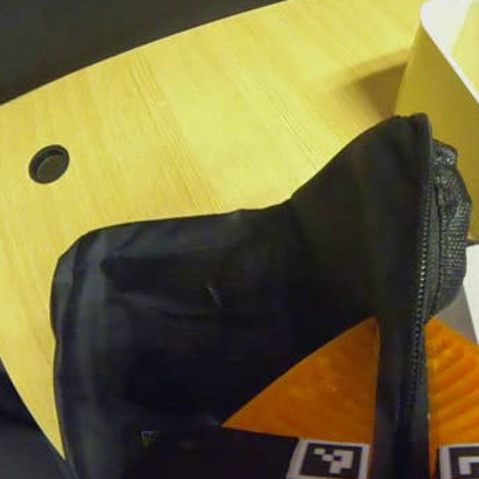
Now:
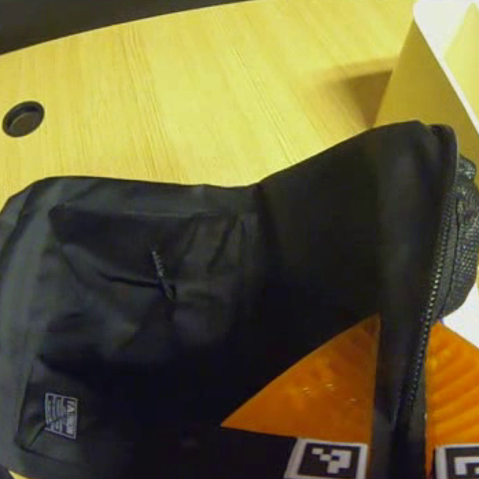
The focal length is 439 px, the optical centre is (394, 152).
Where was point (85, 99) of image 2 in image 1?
[106, 135]
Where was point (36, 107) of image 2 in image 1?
[58, 150]
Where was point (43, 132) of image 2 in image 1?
[71, 174]
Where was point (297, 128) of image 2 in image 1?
[319, 136]
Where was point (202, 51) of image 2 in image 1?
[212, 69]
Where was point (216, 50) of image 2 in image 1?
[225, 66]
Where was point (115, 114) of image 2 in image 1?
[140, 145]
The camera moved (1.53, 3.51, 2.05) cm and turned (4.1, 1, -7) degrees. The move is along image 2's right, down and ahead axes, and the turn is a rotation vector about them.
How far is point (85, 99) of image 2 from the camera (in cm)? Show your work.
Same point in image 1: (106, 135)
Lens distortion: too large to triangulate
Depth: about 42.8 cm
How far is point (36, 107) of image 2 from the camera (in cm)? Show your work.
Same point in image 1: (58, 150)
Lens distortion: too large to triangulate
Depth: about 39.7 cm
